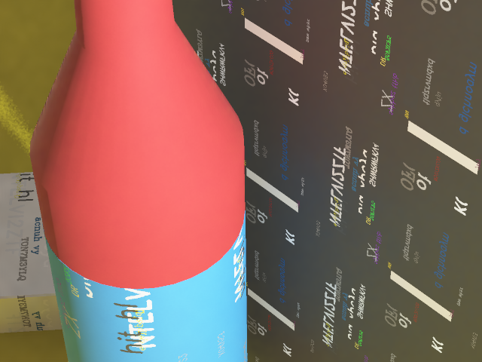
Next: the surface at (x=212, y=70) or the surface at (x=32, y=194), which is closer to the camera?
The surface at (x=212, y=70)
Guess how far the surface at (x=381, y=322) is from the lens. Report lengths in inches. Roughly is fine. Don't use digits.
Nineteen inches
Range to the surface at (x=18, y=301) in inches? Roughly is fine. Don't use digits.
Twenty-four inches
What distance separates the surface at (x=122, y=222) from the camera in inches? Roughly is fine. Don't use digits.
Sixteen inches
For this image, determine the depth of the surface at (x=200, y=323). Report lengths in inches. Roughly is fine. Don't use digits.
Eighteen inches
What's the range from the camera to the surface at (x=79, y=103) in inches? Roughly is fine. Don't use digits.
Sixteen inches
